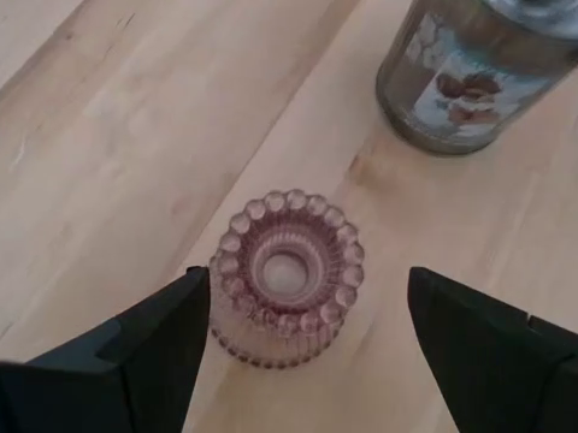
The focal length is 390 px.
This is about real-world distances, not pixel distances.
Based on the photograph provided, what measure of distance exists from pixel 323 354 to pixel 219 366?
0.050 metres

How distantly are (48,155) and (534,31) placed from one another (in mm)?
223

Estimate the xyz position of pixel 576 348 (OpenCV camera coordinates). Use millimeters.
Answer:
(46, 21, 63)

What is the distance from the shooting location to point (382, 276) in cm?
20.3

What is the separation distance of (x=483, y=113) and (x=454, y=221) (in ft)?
0.201

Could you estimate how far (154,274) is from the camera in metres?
0.190

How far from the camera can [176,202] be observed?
200 mm

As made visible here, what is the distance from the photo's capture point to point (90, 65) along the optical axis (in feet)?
0.705

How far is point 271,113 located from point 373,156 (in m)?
0.062

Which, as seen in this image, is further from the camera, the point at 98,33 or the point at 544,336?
the point at 98,33

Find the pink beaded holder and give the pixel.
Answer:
[287, 292]

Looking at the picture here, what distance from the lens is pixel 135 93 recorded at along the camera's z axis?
0.213m

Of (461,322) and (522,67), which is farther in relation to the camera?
(522,67)

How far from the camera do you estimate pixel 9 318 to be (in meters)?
0.178

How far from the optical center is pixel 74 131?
204 mm

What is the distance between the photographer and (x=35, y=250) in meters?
0.186

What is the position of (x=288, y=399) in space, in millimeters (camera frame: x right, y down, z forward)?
(0, 87, 183)

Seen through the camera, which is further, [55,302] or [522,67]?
[55,302]
